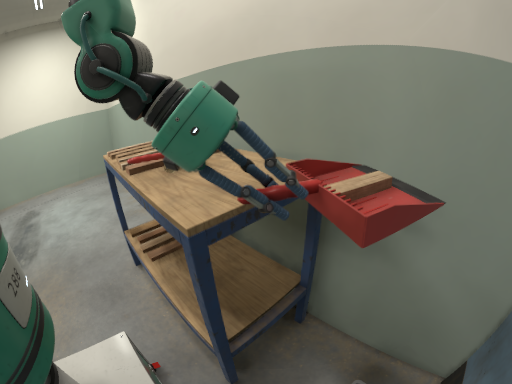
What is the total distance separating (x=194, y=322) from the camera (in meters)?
0.708

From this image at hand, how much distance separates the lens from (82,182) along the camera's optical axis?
3.223m

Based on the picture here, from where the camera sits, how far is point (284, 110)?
814 millimetres

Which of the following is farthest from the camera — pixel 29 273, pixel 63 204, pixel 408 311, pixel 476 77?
pixel 63 204

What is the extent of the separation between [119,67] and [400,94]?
65.2 centimetres

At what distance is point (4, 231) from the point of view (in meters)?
1.596

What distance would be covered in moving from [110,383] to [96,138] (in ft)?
13.777

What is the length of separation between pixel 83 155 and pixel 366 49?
4460 mm

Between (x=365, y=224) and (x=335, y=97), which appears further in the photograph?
(x=335, y=97)

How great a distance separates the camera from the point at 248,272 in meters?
0.968

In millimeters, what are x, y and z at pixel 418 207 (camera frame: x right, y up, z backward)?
(237, -23, -270)

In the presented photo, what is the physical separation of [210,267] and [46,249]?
2173mm

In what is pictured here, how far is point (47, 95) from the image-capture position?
96.25 inches

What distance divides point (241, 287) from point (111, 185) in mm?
954

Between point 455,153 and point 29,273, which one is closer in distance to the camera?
point 455,153

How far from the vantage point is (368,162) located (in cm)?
64.4

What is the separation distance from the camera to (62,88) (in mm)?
2616

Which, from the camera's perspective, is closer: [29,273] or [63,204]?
[29,273]

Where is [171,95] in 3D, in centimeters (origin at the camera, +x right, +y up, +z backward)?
(-9.0, 10.3, -21.4)

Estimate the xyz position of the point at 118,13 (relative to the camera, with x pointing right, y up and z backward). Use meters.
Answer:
(-0.143, 0.186, -0.152)

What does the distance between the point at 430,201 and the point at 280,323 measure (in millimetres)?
970

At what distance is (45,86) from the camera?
2.360 meters

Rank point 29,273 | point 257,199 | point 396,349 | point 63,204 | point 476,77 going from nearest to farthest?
point 257,199 < point 476,77 < point 396,349 < point 29,273 < point 63,204
